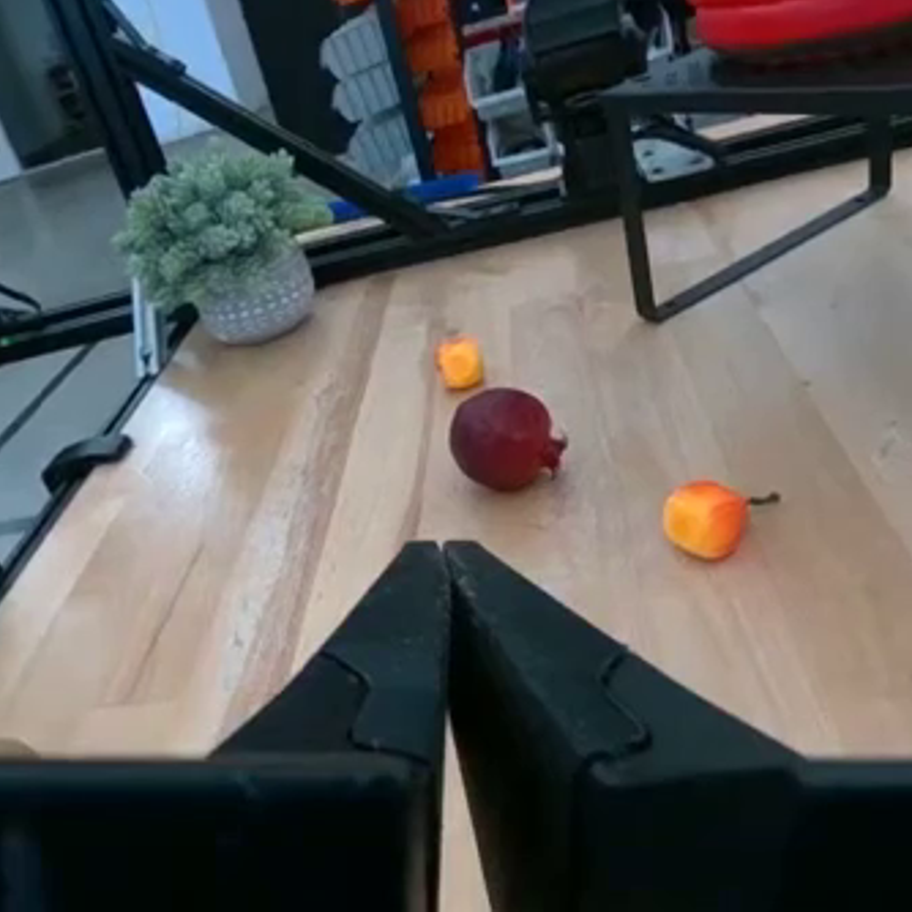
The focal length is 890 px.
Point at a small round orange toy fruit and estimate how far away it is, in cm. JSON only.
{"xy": [708, 506], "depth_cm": 33.3}
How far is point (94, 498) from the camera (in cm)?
54.8
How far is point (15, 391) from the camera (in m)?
3.367
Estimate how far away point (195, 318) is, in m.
0.776
